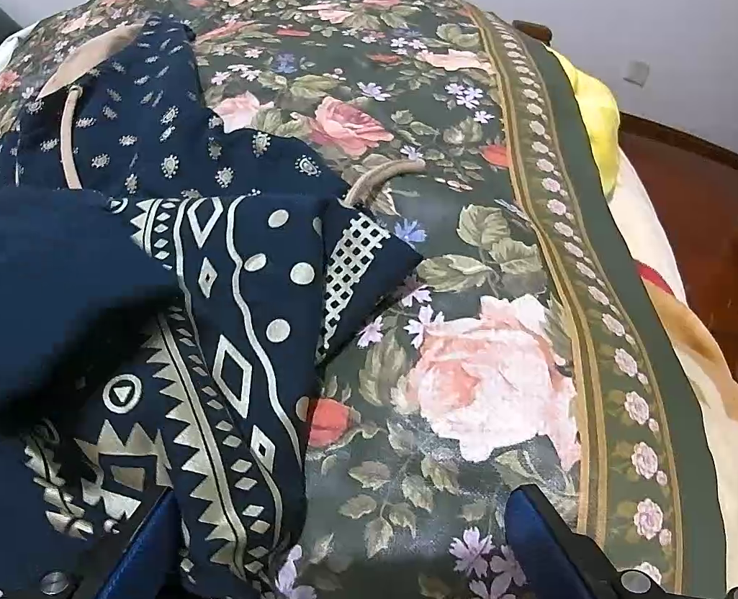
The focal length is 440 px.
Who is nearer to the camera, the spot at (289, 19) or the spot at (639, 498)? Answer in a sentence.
The spot at (639, 498) is nearer the lens.
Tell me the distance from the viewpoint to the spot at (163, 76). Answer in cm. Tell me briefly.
Roughly 23.8cm from the viewpoint.
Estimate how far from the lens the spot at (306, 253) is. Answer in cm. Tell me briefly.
14.9cm.
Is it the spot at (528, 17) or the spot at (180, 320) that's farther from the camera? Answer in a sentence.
I'd go with the spot at (528, 17).
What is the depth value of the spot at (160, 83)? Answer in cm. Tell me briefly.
Around 23.5cm.
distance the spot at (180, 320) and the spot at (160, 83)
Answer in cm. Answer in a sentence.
The distance is about 19.6cm.
